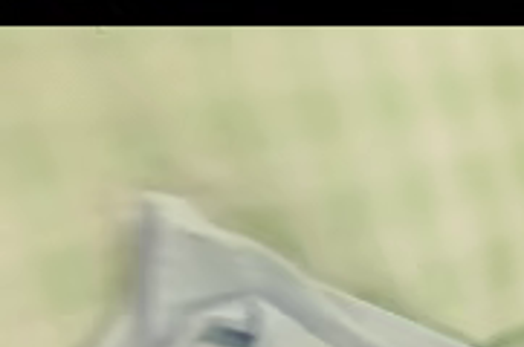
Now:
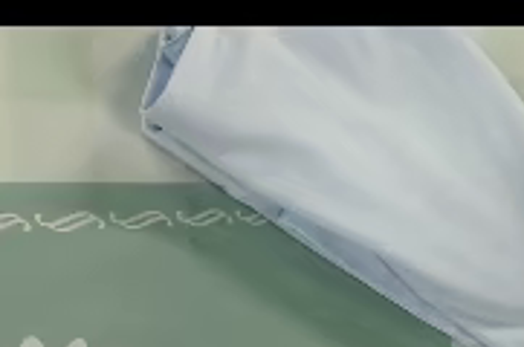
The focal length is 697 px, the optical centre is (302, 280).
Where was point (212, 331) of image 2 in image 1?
out of view
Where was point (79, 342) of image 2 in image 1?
out of view
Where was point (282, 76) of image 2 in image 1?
out of view
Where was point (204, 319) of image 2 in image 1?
out of view
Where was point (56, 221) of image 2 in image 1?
out of view
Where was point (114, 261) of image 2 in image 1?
out of view
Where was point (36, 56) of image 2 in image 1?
out of view
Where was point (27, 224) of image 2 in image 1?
out of view
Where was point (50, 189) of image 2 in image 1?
out of view
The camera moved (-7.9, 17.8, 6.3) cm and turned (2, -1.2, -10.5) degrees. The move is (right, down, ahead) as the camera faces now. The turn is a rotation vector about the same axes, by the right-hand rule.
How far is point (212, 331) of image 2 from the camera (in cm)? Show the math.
Same point in image 1: out of view, so can't triangulate
Depth by eye ~ 36.4 cm
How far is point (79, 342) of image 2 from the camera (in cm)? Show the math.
Same point in image 1: out of view, so can't triangulate
Depth by eye ~ 32.8 cm
